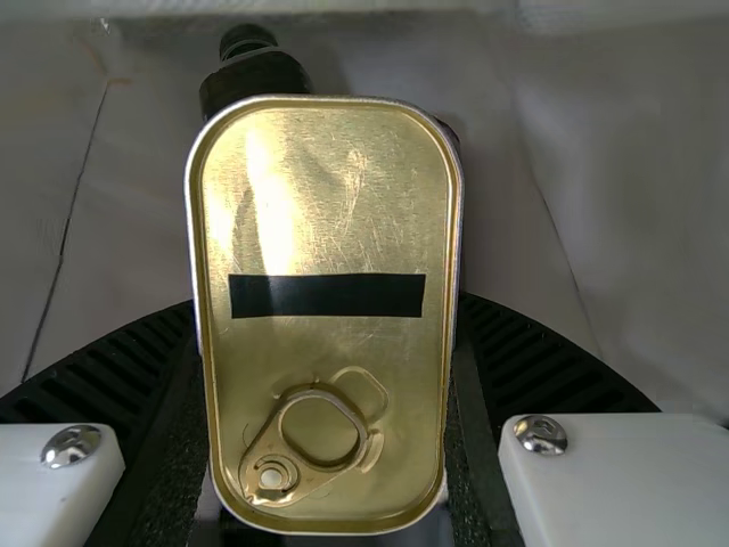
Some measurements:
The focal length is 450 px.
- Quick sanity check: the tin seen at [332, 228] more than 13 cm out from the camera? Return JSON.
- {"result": false}
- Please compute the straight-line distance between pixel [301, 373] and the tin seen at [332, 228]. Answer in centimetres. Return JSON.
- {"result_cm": 3.1}
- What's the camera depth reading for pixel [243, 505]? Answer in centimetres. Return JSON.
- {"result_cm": 9.9}
